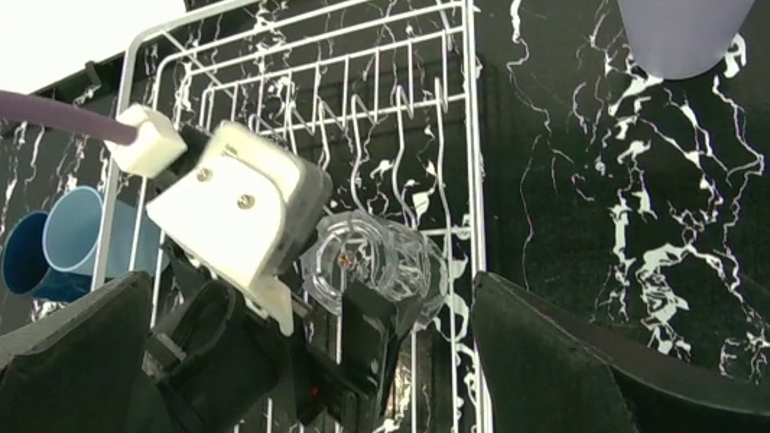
Q: To move the light blue cup at column 74, row 218 farther from the middle of the picture, which way would it have to go, right or left?
A: Left.
Q: To come at the lavender plastic cup at column 681, row 26 from its side facing the gripper, should you approach it from its left or right, in the camera's view?
A: Left.
Q: If a laser pointer's dot moved from the lavender plastic cup at column 681, row 26 to the light blue cup at column 74, row 218 on a screen displaying this picture, would it travel left or right?
A: Left.
